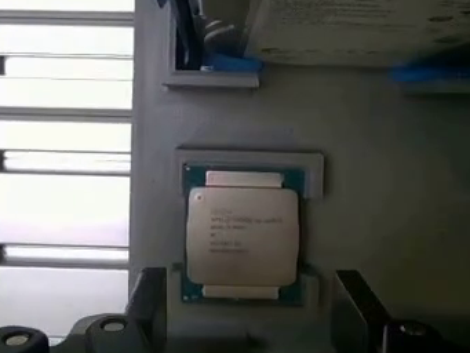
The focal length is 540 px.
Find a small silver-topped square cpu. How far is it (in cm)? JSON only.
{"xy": [243, 229], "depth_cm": 20.6}
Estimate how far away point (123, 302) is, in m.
0.228
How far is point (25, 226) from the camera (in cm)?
22.9
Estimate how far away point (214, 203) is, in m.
0.206
